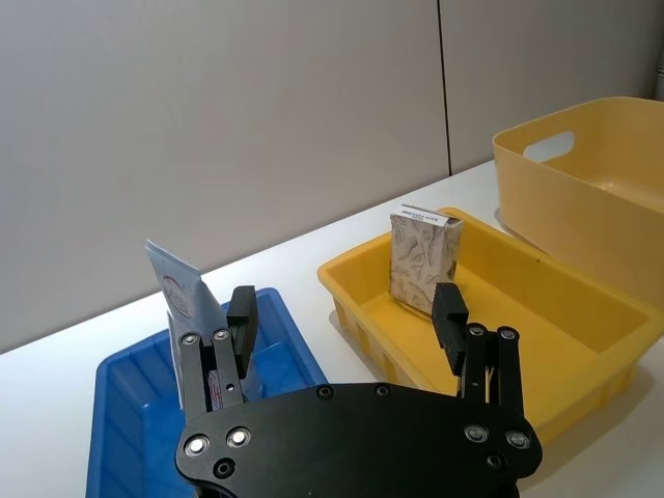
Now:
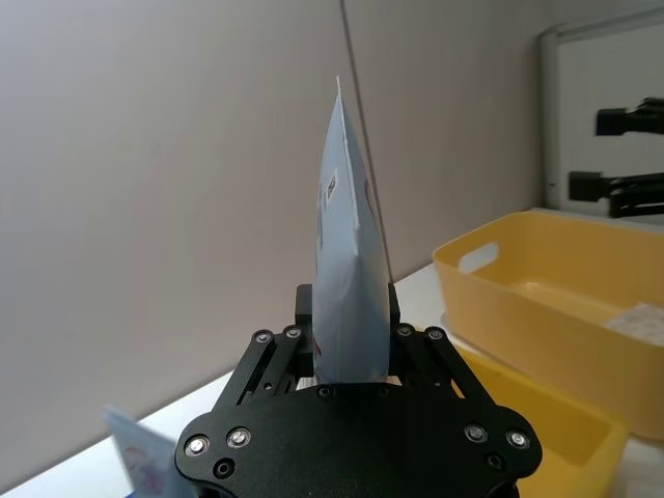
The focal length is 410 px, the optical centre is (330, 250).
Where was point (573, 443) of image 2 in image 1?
[603, 334]
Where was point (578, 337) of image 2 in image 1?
[635, 229]
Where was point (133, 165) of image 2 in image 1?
[182, 27]
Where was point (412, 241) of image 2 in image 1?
[479, 131]
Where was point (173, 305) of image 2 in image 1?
[225, 175]
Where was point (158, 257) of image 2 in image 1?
[209, 126]
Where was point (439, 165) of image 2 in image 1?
[522, 43]
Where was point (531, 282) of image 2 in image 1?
[607, 181]
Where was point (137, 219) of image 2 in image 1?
[188, 85]
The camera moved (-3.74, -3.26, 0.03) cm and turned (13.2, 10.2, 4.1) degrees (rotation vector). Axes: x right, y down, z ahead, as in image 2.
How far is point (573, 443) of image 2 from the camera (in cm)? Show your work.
Match in image 1: (603, 334)
Lens distortion: small
Corrected for the turn = (603, 334) rotated by (-13.2, -10.2, -4.1) degrees = (530, 408)
Parallax in x = 530 - 573 = -43 px
Pixels from centre = 530 - 330 = 200 px
Depth = (focal length * move right - pixels from centre * move ahead) / parallax = (410 * (-3.74) - 200 * 0.03) / (-43) = (-1533.4 - 6) / (-43) = -1539.4 / (-43) = 35.8 cm
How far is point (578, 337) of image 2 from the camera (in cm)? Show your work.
Match in image 1: (635, 229)
Lens distortion: small
Corrected for the turn = (635, 229) rotated by (-13.2, -10.2, -4.1) degrees = (537, 304)
Parallax in x = 537 - 578 = -41 px
Pixels from centre = 537 - 330 = 207 px
Depth = (focal length * move right - pixels from centre * move ahead) / parallax = (410 * (-3.74) - 207 * 0.03) / (-41) = (-1533.4 - 6.21) / (-41) = -1539.61 / (-41) = 37.6 cm
